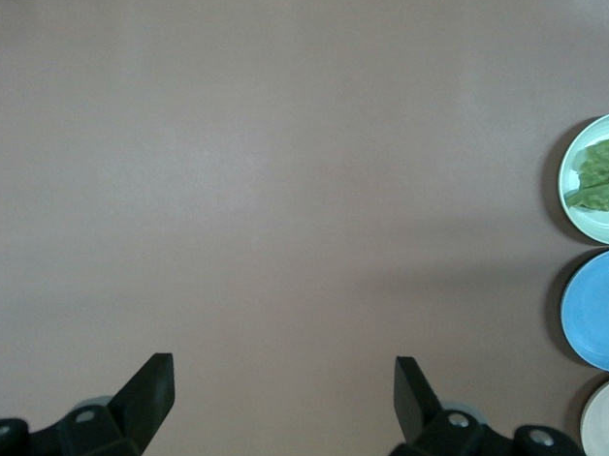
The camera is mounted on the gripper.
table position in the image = <284, 383>
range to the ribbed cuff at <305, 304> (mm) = can't see any ribbed cuff
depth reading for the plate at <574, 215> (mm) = 564
